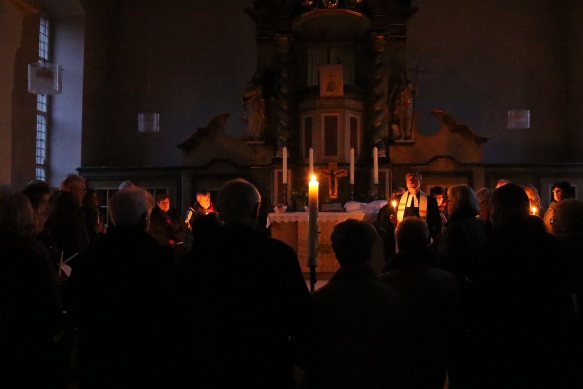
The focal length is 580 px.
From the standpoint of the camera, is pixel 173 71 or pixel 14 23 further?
pixel 173 71

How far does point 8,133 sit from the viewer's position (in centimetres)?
726

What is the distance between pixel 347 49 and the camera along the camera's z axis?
12.1m

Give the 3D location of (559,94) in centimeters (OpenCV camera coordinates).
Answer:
(652, -244, 1378)

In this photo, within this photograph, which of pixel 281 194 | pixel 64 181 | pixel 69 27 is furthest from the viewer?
pixel 69 27

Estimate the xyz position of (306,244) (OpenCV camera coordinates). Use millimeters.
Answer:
(247, 822, 9498)

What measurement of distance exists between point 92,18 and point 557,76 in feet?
36.7

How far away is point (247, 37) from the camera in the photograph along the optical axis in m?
14.3

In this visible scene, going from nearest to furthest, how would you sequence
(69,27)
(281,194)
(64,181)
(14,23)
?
(64,181) < (14,23) < (281,194) < (69,27)

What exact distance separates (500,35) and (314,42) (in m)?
5.03

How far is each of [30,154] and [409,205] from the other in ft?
20.9

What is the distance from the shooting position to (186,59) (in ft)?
47.3

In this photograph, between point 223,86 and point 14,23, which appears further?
point 223,86

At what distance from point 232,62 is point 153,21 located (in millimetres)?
2254

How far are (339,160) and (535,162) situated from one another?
5558 mm

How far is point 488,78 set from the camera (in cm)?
1390

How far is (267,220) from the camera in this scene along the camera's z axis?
996 cm

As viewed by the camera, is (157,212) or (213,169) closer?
(157,212)

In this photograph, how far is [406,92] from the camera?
11.4m

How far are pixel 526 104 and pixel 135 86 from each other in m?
9.59

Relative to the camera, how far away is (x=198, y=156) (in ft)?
40.9

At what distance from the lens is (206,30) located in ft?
47.2

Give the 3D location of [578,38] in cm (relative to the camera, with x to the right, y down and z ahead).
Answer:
(665, -363, 1311)
